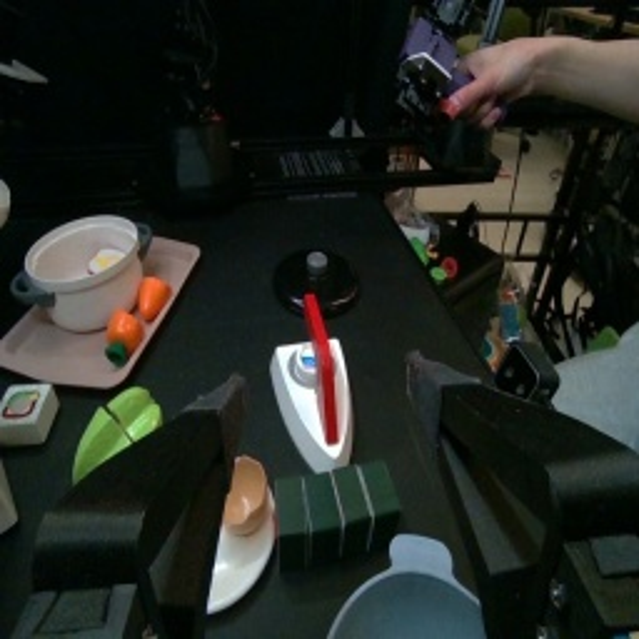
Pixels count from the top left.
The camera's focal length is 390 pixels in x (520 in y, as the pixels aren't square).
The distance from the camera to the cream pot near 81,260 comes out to 48.5 cm.
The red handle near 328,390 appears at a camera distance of 32.6 cm.
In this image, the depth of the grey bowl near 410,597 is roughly 23.7 cm.
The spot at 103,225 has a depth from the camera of 48.6 cm.
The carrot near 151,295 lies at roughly 46.1 cm from the camera.
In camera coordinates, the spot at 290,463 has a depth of 35.2 cm.
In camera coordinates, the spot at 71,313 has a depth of 42.4 cm.
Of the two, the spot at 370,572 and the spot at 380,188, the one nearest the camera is the spot at 370,572.
